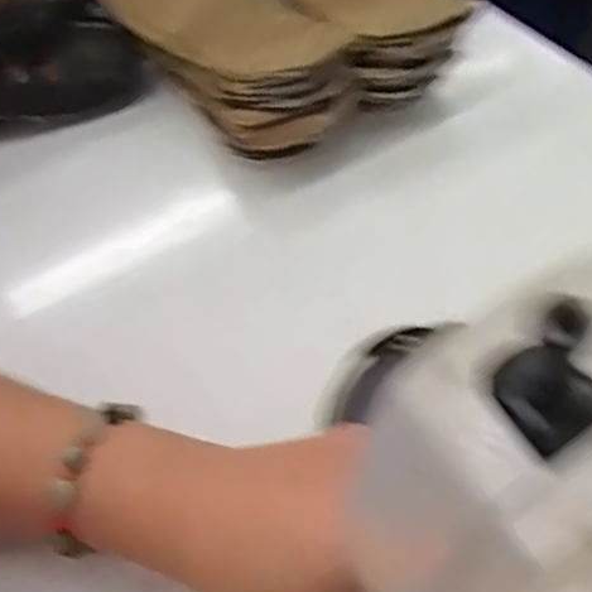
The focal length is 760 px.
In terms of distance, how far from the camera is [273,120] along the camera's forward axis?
46.1 centimetres

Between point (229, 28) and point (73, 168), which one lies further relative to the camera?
point (229, 28)

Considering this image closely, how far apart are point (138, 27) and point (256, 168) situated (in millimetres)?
135

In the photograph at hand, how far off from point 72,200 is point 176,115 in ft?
0.302

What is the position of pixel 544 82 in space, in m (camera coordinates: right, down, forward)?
(0.161, -0.138, 0.517)

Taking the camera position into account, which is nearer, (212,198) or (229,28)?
(212,198)

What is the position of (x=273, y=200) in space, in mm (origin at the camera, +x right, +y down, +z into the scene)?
(-16, -63, 505)

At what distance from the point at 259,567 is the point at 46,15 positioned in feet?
1.353

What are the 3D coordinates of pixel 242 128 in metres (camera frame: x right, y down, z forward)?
(-0.033, -0.101, 0.465)

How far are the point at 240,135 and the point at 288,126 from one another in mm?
30

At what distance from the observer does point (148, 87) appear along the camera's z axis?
0.539 m

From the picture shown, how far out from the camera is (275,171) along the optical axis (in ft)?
1.644

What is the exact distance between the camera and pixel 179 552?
0.261m

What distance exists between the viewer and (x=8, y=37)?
49.6 centimetres

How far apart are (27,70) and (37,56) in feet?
0.038

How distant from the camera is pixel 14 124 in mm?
516

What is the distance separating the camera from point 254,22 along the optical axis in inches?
22.35

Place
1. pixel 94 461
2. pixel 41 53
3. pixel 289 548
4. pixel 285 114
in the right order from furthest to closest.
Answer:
pixel 41 53 → pixel 285 114 → pixel 94 461 → pixel 289 548

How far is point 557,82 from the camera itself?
519mm

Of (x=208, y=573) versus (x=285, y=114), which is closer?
(x=208, y=573)

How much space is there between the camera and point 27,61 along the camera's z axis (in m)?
0.509

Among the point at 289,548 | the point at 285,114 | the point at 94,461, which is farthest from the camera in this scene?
the point at 285,114

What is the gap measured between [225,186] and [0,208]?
14.5 centimetres
